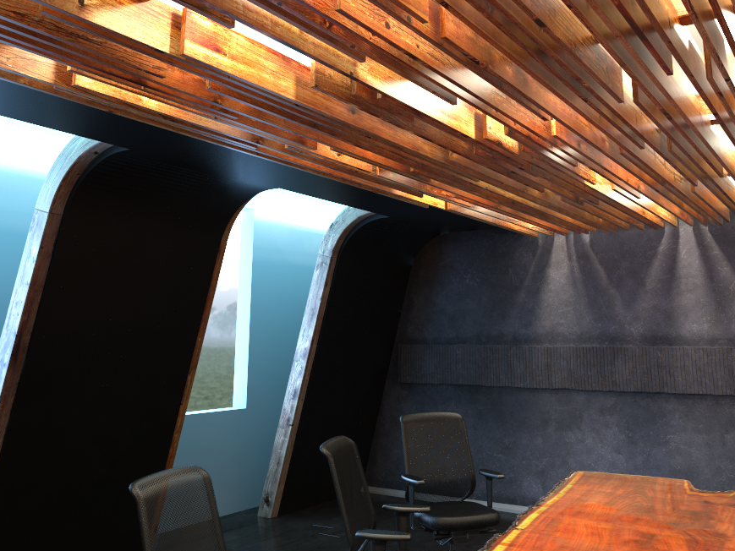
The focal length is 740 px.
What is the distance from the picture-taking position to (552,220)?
23.2ft

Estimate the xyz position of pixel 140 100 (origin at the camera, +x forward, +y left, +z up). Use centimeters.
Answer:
(357, 111, 86)

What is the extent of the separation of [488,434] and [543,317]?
1.45 metres

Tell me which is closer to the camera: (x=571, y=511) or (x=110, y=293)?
(x=571, y=511)

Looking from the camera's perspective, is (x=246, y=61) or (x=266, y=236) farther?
(x=266, y=236)

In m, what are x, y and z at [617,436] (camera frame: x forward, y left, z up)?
(7.79, -2.54, -1.61)

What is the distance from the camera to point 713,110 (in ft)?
11.7

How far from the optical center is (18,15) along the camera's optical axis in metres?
2.58

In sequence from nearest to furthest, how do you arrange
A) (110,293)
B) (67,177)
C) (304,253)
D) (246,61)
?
1. (246,61)
2. (67,177)
3. (110,293)
4. (304,253)

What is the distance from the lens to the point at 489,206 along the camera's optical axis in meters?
6.35

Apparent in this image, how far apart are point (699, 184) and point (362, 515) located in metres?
3.66

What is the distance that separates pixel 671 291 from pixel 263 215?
15.0 feet

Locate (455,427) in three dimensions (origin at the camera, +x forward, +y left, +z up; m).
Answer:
(6.23, -0.71, -1.21)

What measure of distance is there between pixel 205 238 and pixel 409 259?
338cm

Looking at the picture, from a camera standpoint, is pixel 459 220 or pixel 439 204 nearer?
pixel 439 204

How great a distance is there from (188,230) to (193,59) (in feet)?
11.0

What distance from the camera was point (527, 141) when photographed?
4.25m

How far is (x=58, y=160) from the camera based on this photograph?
5153 mm

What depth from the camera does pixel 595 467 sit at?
7.90m

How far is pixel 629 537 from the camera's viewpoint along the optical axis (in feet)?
13.2

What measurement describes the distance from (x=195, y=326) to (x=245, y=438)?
7.78 feet

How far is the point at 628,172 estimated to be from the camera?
5363 mm

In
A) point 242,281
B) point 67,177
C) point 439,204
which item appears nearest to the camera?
point 67,177
